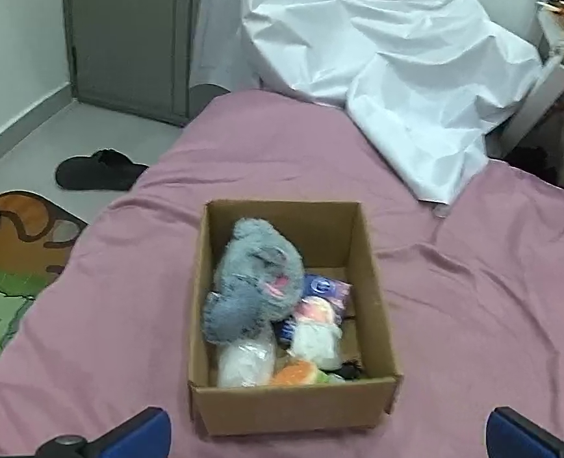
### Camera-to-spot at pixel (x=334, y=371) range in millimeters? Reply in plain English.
Roughly 411 mm.

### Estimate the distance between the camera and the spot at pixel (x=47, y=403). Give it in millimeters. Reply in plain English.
389 mm, roughly.

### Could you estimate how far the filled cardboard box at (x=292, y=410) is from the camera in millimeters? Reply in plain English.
351 mm from the camera.

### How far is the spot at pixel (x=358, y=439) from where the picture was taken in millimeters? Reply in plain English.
393 mm.

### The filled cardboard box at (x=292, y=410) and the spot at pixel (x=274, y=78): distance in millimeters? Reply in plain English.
Around 597 mm, point to point.

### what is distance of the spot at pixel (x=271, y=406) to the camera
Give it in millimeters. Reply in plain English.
Roughly 344 mm.

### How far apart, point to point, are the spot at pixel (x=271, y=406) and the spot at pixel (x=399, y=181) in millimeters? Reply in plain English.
The distance is about 416 mm.

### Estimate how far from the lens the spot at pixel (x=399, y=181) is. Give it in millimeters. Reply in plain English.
I'd estimate 666 mm.

